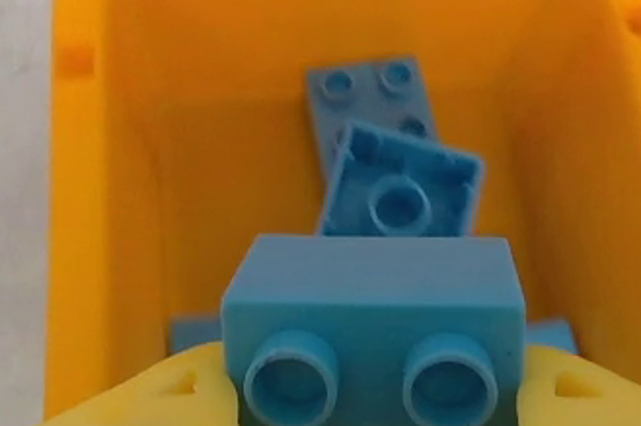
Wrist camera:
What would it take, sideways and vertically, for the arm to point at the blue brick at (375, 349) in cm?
0.1 cm to the left, 1.9 cm up
